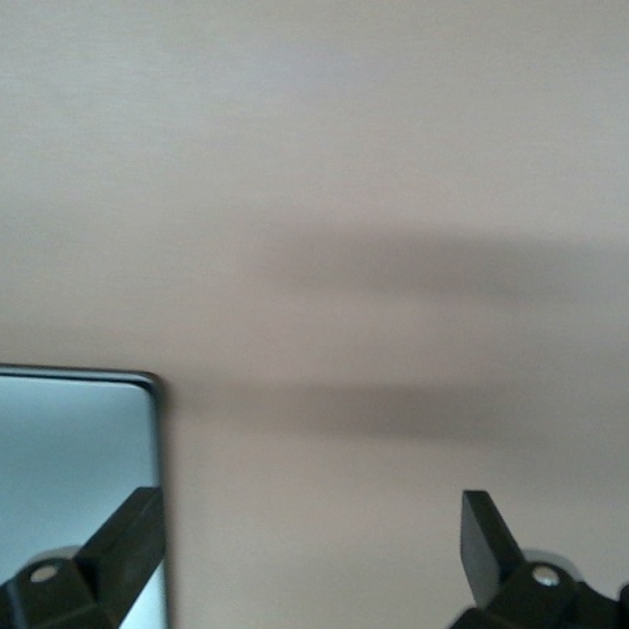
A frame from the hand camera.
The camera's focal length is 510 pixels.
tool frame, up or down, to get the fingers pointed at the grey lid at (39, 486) down
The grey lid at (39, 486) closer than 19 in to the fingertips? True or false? true
